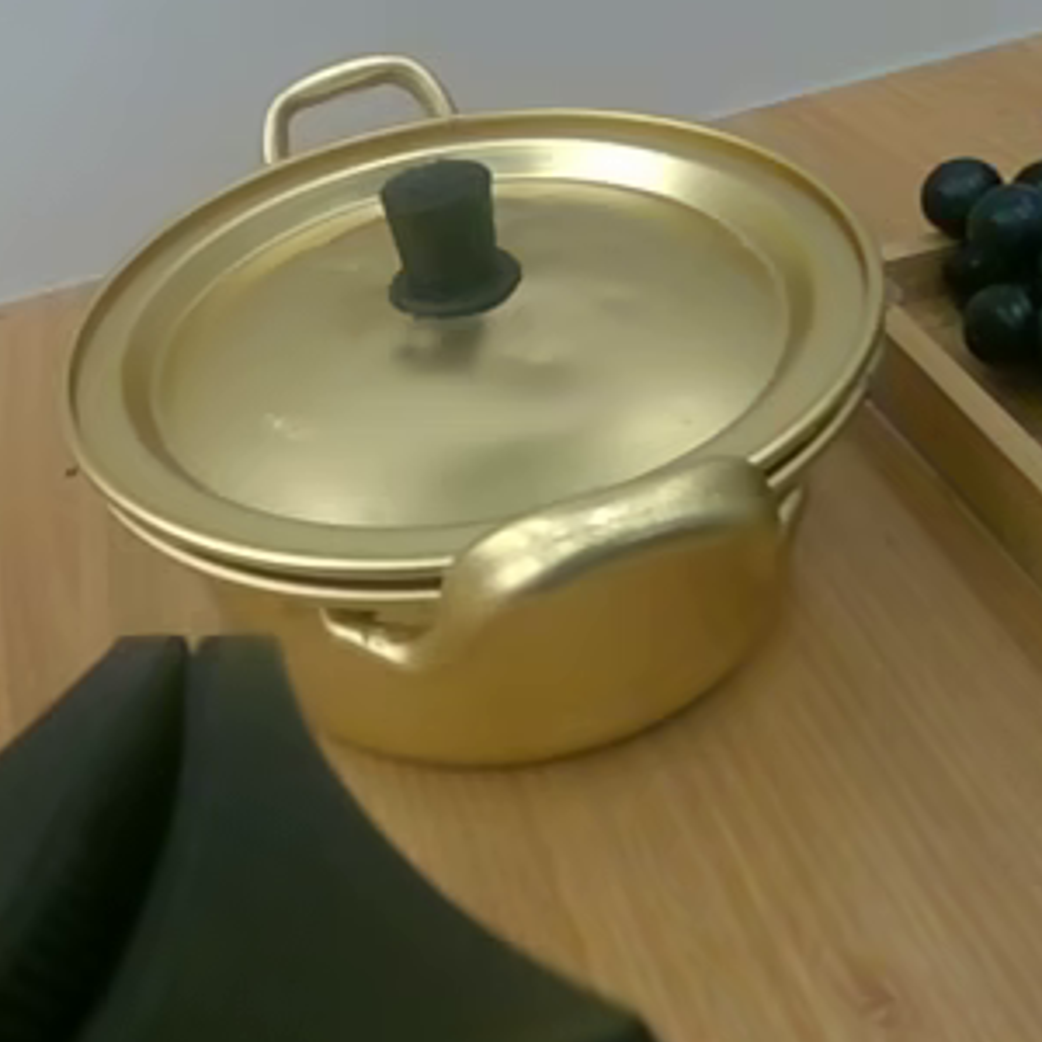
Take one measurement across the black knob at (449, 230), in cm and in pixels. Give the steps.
Actual span ~ 3.2 cm
Edge pixels: (442, 160), (458, 315)
Span in the image = sqrt((458 - 442)**2 + (315 - 160)**2) = 156 px
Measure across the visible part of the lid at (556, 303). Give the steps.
Actual span ~ 16.7 cm
Edge pixels: (82, 458), (845, 209)
Span in the image = sqrt((845 - 82)**2 + (458 - 209)**2) = 803 px
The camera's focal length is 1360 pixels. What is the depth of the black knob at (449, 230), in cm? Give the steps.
Distance = focal length * actual span / span in the image = 1360 * 3.2 / 156 = 27.9 cm
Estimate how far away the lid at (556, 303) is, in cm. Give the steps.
Distance = focal length * actual span / span in the image = 1360 * 16.7 / 803 = 28.3 cm
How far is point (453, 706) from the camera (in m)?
0.251
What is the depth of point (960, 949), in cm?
22.3
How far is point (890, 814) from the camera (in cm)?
24.7
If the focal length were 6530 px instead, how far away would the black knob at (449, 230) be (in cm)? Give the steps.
Distance = focal length * actual span / span in the image = 6530 * 3.2 / 156 = 133.9 cm
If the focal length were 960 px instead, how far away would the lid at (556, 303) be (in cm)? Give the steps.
Distance = focal length * actual span / span in the image = 960 * 16.7 / 803 = 20.0 cm
